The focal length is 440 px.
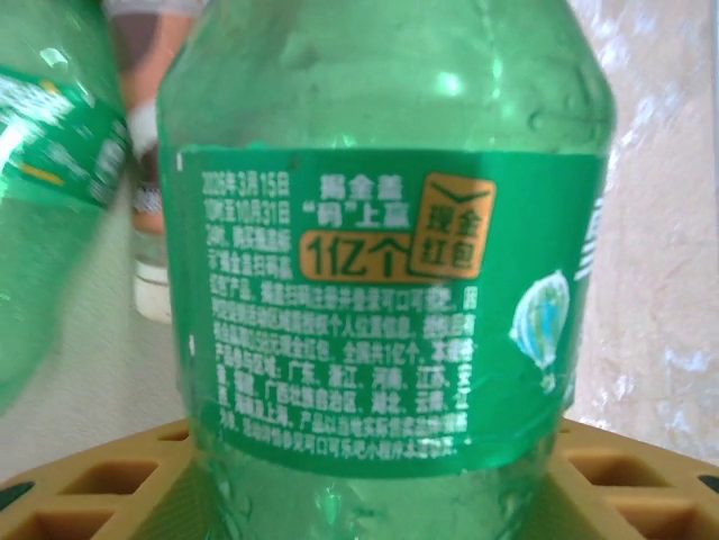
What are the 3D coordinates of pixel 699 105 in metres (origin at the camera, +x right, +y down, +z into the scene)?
(0.137, -0.064, 0.172)

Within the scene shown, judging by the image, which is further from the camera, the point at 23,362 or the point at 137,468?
the point at 23,362

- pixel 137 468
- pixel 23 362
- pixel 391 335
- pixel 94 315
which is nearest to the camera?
pixel 391 335

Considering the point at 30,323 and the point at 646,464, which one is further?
the point at 30,323

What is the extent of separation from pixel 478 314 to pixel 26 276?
0.440 feet

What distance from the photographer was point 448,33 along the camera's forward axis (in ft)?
0.156

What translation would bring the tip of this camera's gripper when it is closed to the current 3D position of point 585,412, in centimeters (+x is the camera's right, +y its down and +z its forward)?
(8.9, 2.2, 7.6)

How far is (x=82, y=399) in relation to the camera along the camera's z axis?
0.551ft

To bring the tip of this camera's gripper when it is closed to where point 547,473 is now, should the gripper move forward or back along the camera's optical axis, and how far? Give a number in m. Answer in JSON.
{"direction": "back", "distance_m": 0.028}

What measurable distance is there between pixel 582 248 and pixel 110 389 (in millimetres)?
174

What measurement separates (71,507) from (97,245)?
0.435ft

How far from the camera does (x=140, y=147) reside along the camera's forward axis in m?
0.131

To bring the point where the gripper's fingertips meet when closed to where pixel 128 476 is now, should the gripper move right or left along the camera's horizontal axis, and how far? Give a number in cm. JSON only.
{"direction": "left", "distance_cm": 3.8}

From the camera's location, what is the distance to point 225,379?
0.055 meters

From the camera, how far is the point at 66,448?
16.8cm

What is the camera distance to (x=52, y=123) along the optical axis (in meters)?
0.122

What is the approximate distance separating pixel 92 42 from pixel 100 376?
0.118m

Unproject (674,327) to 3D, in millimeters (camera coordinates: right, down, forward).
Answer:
(126, 24, 171)

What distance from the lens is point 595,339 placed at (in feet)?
0.559

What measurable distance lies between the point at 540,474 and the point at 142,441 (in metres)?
0.066

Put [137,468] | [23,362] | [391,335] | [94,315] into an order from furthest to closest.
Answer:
1. [94,315]
2. [23,362]
3. [137,468]
4. [391,335]

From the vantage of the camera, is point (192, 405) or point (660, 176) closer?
point (192, 405)

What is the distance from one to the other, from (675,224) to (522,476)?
0.161 metres

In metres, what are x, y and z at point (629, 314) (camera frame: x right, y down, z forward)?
(0.108, 0.019, 0.171)

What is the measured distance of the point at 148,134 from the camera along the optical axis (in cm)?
12.7

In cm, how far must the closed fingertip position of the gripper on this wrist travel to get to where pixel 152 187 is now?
9.4

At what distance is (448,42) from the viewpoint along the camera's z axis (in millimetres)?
48
